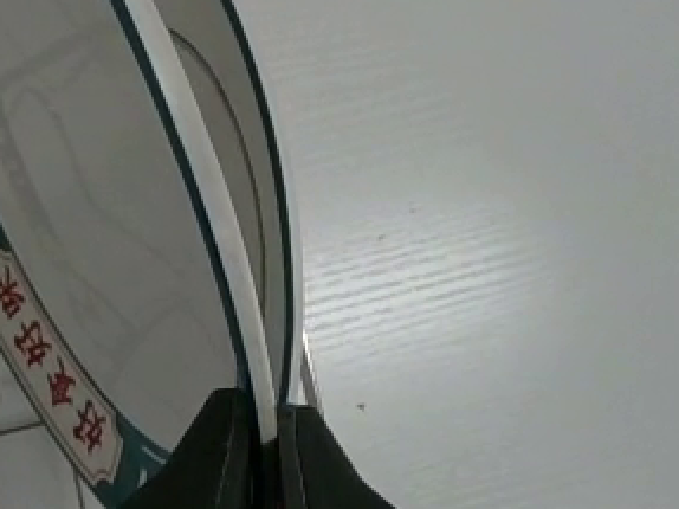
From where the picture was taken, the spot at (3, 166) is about 21 cm away.
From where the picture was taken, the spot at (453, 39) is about 40 cm away.
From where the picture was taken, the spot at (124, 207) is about 18 cm away.
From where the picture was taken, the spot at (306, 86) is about 38 cm away.
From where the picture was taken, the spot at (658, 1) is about 43 cm away.
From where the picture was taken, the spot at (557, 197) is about 41 cm away.
